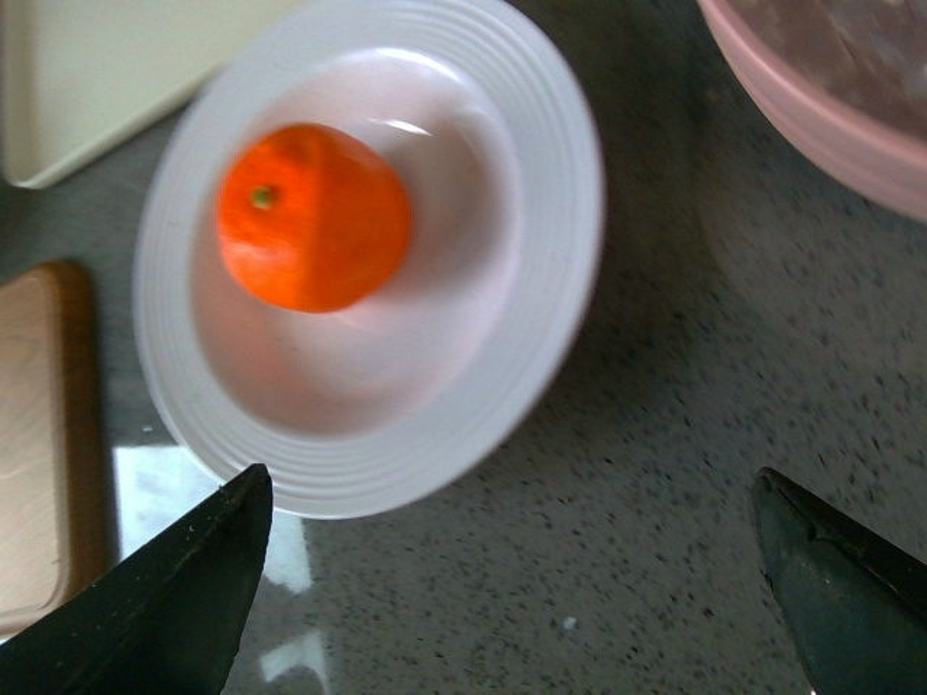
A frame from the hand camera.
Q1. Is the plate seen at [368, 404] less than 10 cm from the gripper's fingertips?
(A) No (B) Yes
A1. (A) No

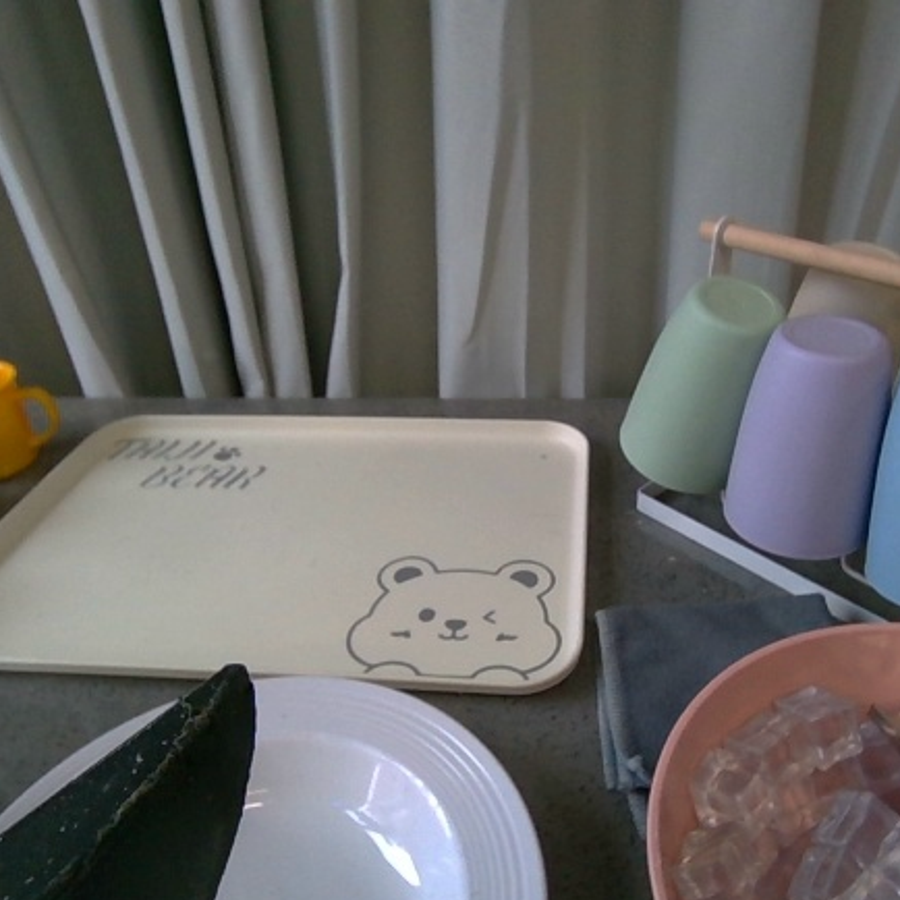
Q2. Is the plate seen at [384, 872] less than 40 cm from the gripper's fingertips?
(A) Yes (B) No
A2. (A) Yes

